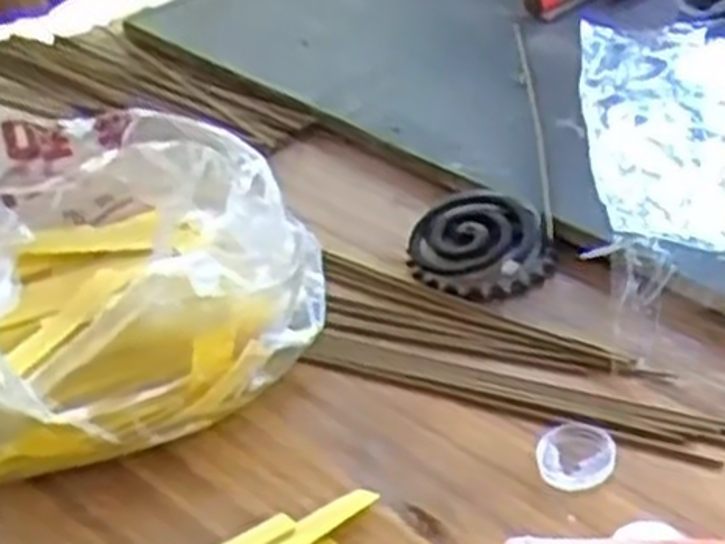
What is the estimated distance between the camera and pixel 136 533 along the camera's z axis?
0.546 m

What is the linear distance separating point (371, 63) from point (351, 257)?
0.256 metres

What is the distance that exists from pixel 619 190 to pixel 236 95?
1.150 ft

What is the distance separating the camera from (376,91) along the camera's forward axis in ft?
2.882

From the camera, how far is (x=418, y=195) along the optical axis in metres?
0.753

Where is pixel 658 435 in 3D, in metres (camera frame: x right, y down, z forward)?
(0.144, 0.080, 0.541)

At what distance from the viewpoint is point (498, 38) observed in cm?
91.3

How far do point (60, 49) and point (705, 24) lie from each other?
0.514m

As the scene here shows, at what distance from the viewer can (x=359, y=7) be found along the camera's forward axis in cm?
99.9

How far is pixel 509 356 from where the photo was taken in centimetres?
60.6

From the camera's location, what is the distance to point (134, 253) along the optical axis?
71.9 cm

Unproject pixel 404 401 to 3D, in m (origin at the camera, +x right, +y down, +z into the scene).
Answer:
(0.022, 0.066, 0.589)

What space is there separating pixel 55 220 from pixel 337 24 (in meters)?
0.323

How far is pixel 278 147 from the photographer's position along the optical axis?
0.822 meters

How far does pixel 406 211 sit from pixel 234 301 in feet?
0.637

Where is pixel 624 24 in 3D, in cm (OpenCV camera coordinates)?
(19.6, -18.6, 85.2)

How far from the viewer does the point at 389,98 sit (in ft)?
2.831

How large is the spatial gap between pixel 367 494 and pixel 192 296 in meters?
0.126
